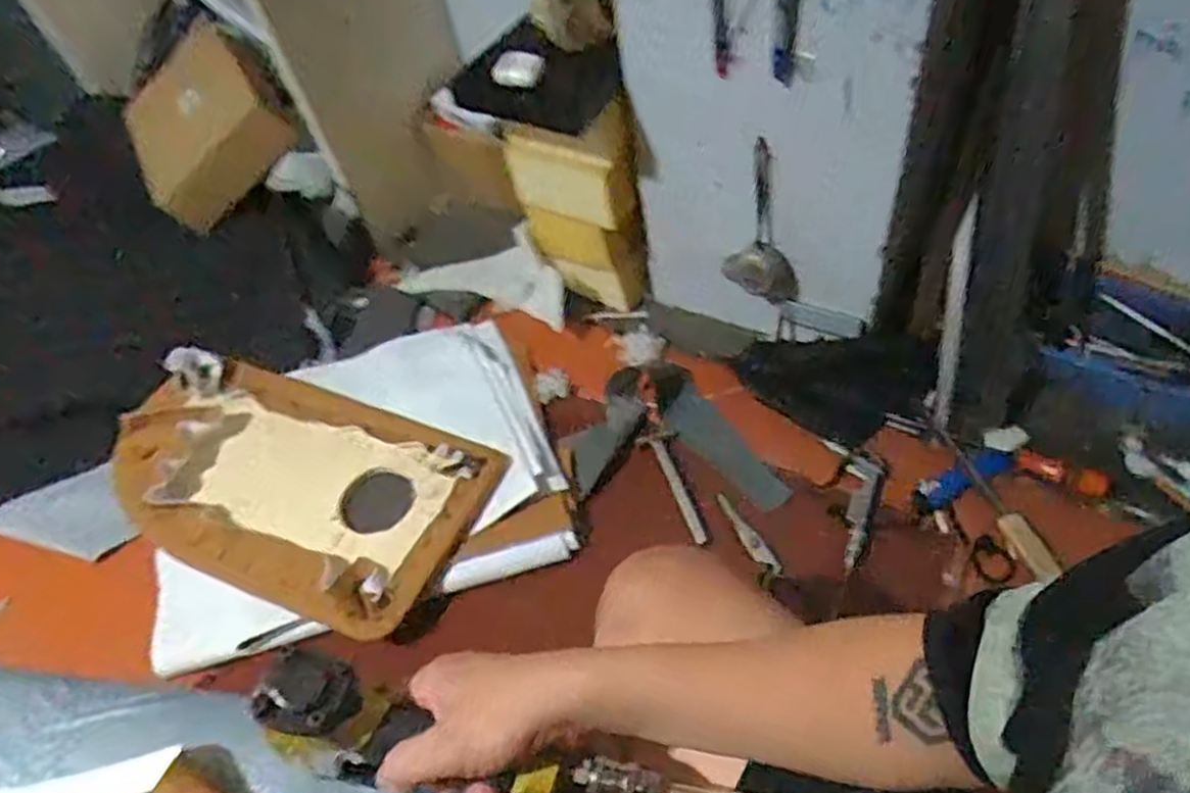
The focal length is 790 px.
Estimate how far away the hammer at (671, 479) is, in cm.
93.6
